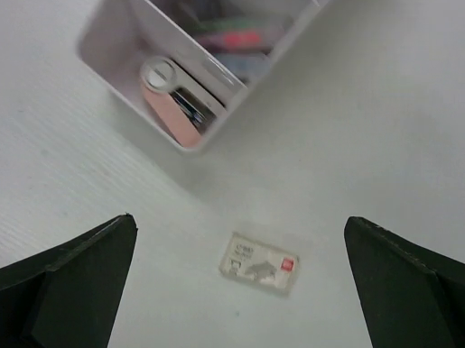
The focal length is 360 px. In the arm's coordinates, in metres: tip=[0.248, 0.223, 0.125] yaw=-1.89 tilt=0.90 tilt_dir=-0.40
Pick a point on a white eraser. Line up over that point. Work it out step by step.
White eraser: pixel (252, 261)
Spot straight below the gripper: (225, 207)
Error right in the picture ≈ 0.020 m
Error up in the picture ≈ -0.040 m
Picture right, in the arm's axes = (cos(yaw), sin(yaw)) = (cos(-1.89), sin(-1.89)) = (-0.314, -0.949)
Picture up, in the arm's axes = (-sin(yaw), cos(yaw)) = (0.949, -0.314)
Move = error right * picture right + error up * picture up = 0.020 * (-0.314, -0.949) + (-0.040) * (0.949, -0.314) = (-0.044, -0.006) m
Target = tip + move = (0.248, 0.223) + (-0.044, -0.006) = (0.204, 0.217) m
Distance to move = sqrt((-0.044)^2 + (-0.006)^2) = 0.044 m
Lined up already (within 0.02 m)? 0.044 >= 0.02, so no
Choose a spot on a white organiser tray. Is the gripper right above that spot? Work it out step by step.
White organiser tray: pixel (134, 27)
Spot straight below the gripper: (225, 207)
Error right in the picture ≈ -0.062 m
Error up in the picture ≈ 0.124 m
Picture right, in the arm's axes = (cos(yaw), sin(yaw)) = (cos(-1.89), sin(-1.89)) = (-0.314, -0.949)
Picture up, in the arm's axes = (-sin(yaw), cos(yaw)) = (0.949, -0.314)
Move = error right * picture right + error up * picture up = -0.062 * (-0.314, -0.949) + 0.124 * (0.949, -0.314) = (0.137, 0.020) m
Target = tip + move = (0.248, 0.223) + (0.137, 0.020) = (0.385, 0.243) m
Distance to move = sqrt(0.137^2 + 0.020^2) = 0.138 m
Lined up (within 0.02 m)? 0.138 >= 0.02, so no
